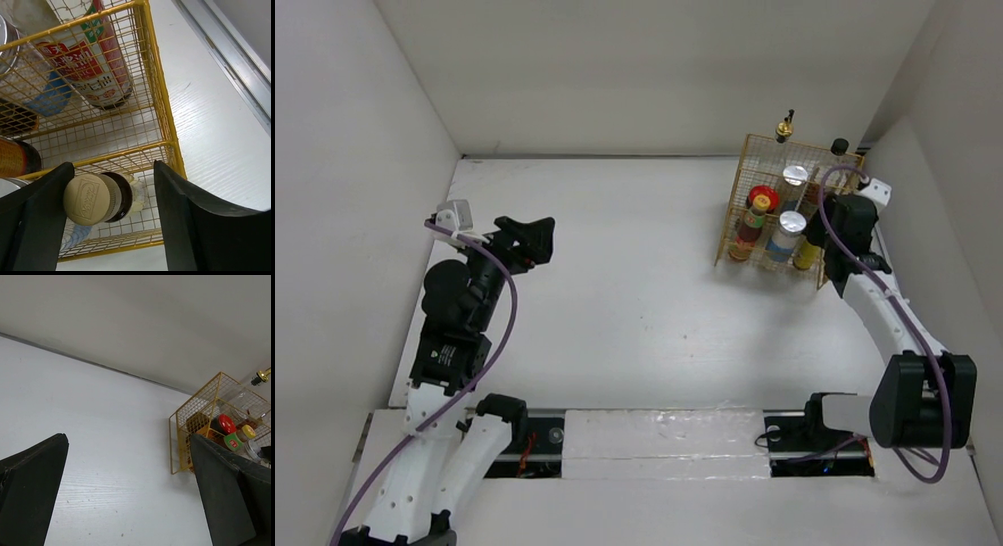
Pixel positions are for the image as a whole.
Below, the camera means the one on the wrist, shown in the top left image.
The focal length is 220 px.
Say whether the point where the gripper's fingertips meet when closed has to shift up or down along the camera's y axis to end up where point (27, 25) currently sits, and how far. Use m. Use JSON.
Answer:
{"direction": "up", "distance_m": 0.096}

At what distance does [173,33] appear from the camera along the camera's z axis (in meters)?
0.35

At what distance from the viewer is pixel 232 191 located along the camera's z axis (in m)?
0.29

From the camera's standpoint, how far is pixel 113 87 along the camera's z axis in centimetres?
23.2

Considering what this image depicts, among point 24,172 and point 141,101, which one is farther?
point 141,101

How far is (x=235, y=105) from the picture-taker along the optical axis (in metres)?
0.31

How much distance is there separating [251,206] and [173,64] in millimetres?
220

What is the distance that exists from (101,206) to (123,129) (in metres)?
0.22

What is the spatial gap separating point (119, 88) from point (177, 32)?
173mm

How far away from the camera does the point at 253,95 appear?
323mm

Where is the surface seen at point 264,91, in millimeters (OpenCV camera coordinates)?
(182, -63, 326)

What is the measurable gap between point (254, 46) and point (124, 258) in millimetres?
356

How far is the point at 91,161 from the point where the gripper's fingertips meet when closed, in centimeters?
2.0

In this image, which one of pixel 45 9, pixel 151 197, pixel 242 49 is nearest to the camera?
pixel 45 9

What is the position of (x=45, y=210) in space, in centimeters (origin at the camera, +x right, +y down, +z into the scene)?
(-3.8, 3.1, 9.0)

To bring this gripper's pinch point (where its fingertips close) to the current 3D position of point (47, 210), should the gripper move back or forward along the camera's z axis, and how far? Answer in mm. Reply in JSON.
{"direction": "back", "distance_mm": 55}

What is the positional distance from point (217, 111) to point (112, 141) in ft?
0.50

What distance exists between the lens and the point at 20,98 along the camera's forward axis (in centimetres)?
19.8

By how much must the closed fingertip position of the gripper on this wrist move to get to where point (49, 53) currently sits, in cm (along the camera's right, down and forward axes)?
(-4.8, -8.0, 1.1)

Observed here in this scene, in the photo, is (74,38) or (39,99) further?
(39,99)

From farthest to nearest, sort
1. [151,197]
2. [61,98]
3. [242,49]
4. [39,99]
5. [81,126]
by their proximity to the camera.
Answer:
1. [242,49]
2. [81,126]
3. [151,197]
4. [61,98]
5. [39,99]

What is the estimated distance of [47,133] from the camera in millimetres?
310

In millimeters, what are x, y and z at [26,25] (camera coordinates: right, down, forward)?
(-75, -75, 148)

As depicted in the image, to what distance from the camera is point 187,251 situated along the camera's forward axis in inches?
2.96

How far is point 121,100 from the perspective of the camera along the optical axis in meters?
0.27

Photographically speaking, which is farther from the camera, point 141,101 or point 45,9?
point 141,101

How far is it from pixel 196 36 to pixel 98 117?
19.6 centimetres
